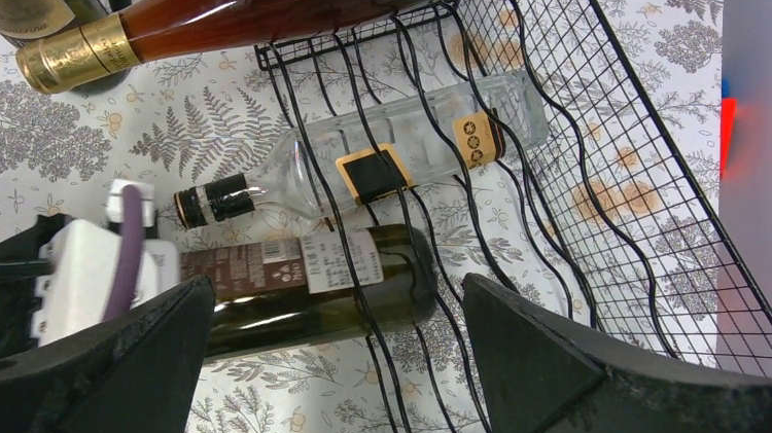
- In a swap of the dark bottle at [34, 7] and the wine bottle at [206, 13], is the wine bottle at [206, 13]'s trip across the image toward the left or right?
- left
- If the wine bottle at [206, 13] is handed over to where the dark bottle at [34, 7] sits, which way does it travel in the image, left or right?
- left
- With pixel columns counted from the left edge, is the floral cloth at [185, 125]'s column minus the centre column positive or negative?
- negative
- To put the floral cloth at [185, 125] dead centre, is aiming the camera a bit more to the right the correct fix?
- no
